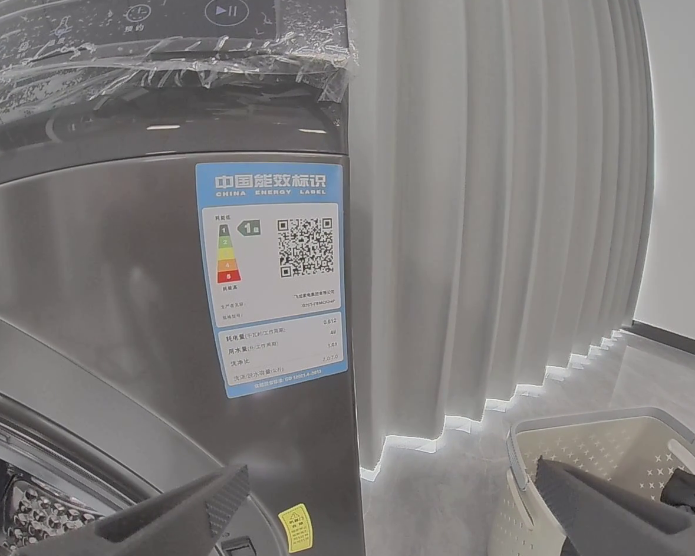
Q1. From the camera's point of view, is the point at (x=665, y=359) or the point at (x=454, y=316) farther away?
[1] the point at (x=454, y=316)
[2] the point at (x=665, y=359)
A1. 2

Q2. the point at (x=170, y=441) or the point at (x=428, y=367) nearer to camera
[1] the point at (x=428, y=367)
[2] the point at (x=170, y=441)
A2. 2

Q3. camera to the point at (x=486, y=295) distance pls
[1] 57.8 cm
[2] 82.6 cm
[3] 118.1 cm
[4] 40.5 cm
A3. 2

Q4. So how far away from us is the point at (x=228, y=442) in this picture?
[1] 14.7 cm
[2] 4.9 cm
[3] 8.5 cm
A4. 1

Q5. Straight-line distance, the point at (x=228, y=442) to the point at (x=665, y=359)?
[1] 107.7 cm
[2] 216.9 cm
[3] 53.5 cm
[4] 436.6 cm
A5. 2

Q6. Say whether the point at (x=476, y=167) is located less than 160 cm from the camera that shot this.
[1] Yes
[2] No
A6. 1

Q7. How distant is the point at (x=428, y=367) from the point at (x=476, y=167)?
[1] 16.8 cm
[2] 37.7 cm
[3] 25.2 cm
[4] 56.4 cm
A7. 4

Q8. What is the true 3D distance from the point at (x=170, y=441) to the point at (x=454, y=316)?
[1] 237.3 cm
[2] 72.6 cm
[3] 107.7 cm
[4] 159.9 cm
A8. 2

